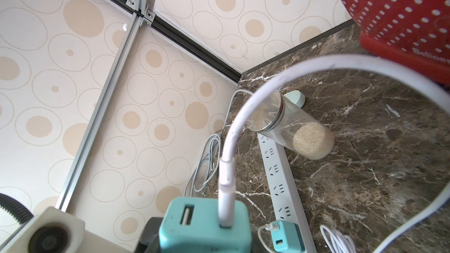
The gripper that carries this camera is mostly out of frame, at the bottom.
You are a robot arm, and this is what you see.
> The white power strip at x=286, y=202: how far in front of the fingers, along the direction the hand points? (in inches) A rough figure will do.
~7 in
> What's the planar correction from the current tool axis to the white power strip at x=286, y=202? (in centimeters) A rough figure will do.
15 cm right and 15 cm down
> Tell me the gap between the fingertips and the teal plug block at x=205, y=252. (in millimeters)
~27 mm
